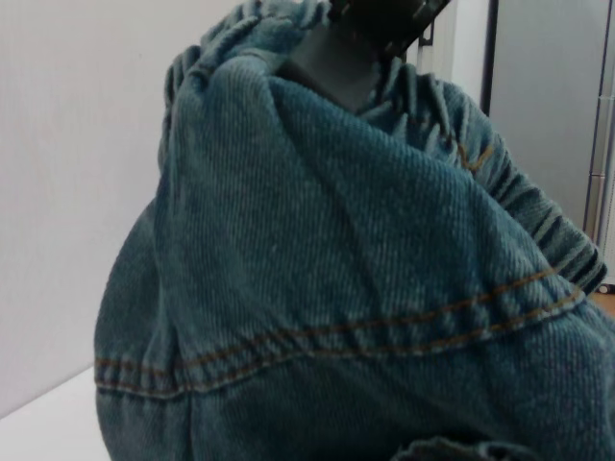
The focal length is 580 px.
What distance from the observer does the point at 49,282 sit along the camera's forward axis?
45.3 centimetres

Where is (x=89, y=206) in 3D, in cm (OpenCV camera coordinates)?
(-17.0, -2.2, 47.6)

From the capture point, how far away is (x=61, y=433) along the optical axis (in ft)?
1.336

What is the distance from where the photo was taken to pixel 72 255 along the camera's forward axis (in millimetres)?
469

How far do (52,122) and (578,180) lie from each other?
1.699m

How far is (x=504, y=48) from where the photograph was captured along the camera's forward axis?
5.886 feet

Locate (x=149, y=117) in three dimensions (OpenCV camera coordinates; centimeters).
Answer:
(-13.4, -10.3, 52.2)

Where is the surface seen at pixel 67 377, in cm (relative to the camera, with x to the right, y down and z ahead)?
(-19.2, 11.9, 48.6)

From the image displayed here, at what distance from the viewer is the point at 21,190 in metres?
0.416

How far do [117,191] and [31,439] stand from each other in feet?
0.671

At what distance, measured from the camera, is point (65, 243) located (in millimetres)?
460

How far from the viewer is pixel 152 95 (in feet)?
1.706

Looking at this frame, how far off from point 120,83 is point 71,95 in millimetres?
52

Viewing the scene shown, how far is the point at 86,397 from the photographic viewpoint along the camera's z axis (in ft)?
1.495

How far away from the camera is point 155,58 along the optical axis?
51.6cm

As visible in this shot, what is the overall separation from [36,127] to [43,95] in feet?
0.077

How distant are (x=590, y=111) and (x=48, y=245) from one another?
169.4 centimetres

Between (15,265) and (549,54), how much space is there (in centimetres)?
171.3
